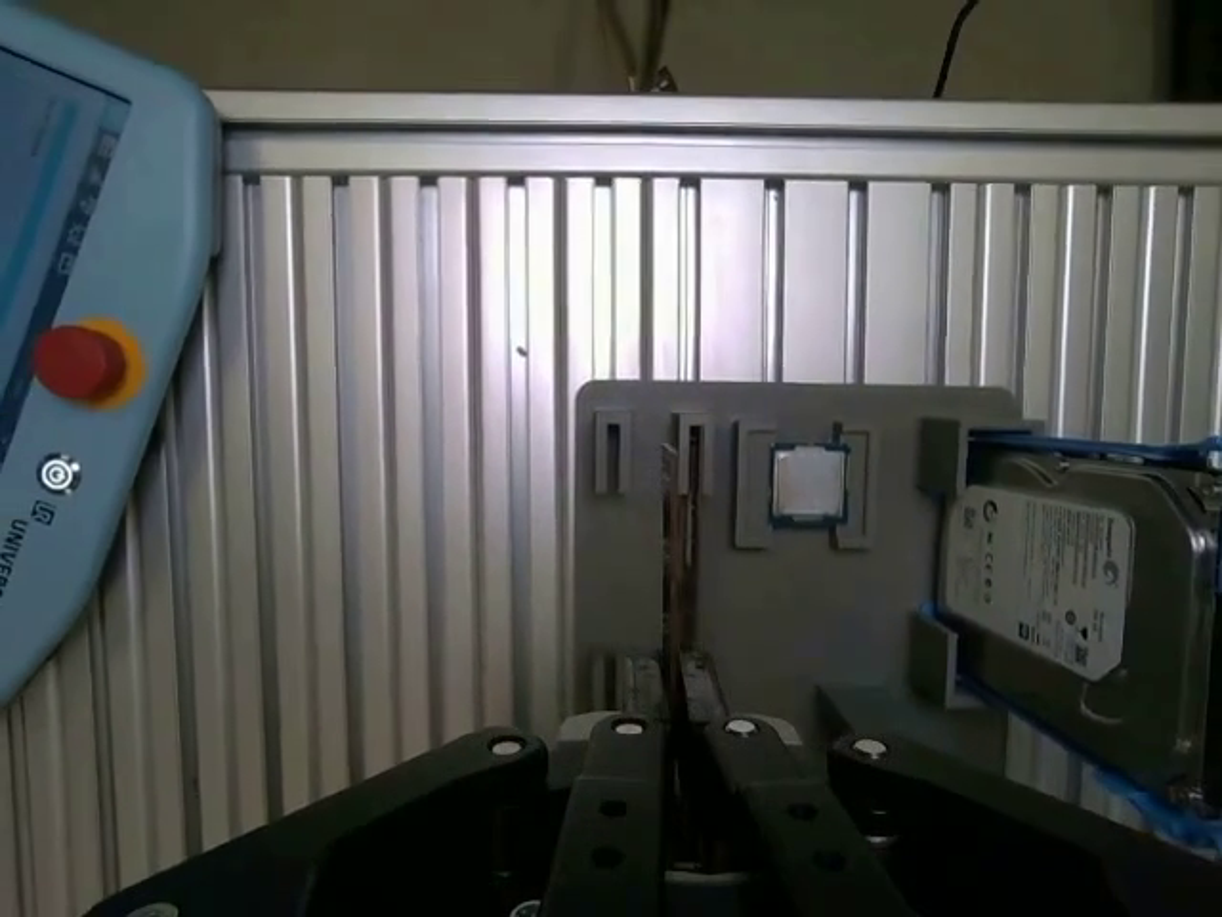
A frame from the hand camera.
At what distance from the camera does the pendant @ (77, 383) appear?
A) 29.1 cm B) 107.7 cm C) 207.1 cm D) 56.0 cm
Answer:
A)
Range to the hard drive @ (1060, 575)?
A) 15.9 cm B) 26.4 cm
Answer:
B)
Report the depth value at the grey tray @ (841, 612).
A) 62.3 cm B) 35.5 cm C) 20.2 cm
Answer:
B)
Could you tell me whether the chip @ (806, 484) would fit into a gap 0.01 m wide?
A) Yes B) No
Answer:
B)
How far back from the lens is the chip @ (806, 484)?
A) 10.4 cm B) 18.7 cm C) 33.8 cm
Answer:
C)
